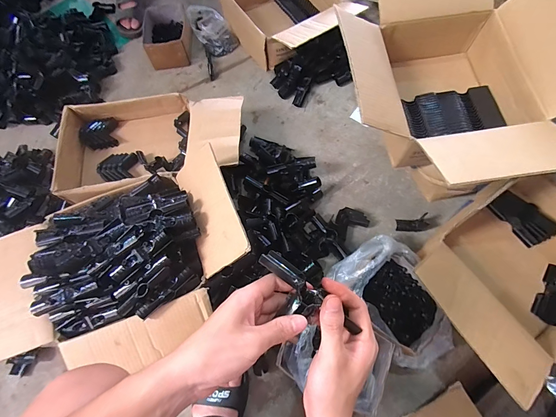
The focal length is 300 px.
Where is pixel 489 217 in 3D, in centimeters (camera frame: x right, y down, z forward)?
(50.4, 2.1, 72.1)

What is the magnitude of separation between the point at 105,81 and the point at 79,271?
729mm

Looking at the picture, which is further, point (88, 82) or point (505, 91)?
point (88, 82)

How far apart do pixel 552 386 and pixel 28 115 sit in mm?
1504

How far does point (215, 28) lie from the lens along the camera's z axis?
1.025 m

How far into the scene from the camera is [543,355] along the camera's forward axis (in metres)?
0.537

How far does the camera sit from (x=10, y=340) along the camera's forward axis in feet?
1.957

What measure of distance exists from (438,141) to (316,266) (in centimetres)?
36.5

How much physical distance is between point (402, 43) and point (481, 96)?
9.07 inches

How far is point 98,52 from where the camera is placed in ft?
3.411

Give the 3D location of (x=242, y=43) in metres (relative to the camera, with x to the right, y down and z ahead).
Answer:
(-0.123, -0.578, 1.041)

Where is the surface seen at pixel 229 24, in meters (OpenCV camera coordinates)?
(-0.170, -0.645, 1.037)

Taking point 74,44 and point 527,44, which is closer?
point 527,44

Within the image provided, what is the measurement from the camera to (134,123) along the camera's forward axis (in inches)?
35.25

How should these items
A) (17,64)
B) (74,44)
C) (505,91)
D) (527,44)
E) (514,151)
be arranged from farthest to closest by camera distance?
(74,44) → (17,64) → (505,91) → (527,44) → (514,151)

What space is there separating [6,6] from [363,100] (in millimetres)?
1402

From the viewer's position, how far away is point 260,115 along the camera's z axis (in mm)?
949

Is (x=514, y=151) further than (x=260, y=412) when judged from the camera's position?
No

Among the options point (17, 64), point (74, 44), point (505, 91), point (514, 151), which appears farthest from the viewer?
point (74, 44)

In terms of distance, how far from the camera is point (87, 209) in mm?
661

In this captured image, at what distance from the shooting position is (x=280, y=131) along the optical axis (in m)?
0.926

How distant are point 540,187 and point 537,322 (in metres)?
0.312

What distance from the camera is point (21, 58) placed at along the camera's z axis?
893 mm
